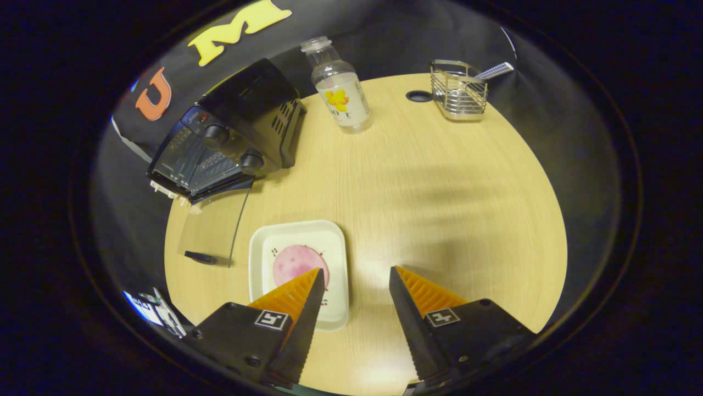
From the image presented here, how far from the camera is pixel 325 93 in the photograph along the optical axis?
0.20m

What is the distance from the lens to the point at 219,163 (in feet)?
1.13

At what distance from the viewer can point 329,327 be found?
5.77 inches

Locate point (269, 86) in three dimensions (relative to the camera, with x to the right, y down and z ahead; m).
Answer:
(-0.158, -0.250, 0.235)

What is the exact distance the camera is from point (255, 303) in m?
0.08

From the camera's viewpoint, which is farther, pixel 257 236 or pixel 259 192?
pixel 259 192

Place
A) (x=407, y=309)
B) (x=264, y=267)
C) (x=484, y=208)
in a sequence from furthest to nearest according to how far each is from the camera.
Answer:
(x=264, y=267) > (x=484, y=208) > (x=407, y=309)

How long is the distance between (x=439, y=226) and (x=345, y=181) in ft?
0.45

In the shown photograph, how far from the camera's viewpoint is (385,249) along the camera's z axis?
0.602ft

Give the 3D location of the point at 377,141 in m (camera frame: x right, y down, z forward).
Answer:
(0.038, -0.106, 0.254)

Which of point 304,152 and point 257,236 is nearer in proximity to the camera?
point 257,236

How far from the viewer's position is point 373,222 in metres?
0.20

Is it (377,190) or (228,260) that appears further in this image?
(228,260)

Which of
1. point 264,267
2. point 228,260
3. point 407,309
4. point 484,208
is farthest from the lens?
point 228,260

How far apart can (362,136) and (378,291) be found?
253 millimetres

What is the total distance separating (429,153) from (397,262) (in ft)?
0.55

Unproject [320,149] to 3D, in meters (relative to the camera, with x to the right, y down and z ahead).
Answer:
(-0.055, -0.102, 0.283)

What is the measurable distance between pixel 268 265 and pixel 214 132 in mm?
216

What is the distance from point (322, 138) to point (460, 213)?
0.26 metres

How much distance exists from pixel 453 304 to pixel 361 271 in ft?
0.38

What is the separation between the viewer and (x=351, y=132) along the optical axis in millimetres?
273

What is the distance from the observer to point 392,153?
0.24 metres

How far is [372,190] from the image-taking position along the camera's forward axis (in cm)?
21.9
